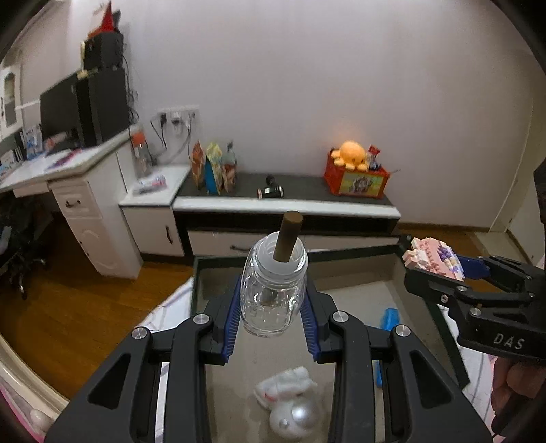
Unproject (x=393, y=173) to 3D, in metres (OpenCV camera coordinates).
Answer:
(0.859, -0.351, 1.227)

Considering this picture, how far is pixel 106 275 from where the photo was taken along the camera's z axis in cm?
99.4

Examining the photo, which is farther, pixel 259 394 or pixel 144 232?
pixel 144 232

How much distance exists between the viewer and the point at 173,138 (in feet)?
3.382

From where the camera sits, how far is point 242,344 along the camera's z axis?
0.200 m

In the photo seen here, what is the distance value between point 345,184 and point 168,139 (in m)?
1.011

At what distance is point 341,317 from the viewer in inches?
2.99

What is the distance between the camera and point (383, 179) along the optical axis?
40.20 inches

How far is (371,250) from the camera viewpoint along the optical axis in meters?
0.262

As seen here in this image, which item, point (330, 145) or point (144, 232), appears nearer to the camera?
point (144, 232)

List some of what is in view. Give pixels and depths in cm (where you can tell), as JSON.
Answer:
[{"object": "brown stick", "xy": [287, 236], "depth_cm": 7.4}, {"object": "shallow dark-rimmed box", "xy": [355, 253], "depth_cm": 25.9}, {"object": "clear glass jar", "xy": [272, 290]}]

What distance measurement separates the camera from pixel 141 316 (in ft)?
2.819

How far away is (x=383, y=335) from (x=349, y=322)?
0.051 ft

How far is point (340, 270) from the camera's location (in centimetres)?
26.6

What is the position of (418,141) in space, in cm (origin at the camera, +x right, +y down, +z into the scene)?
(102.4, -56.1, 107.4)

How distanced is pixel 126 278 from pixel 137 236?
285 mm

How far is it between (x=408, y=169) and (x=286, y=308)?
1549mm

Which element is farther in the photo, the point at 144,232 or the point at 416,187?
the point at 416,187
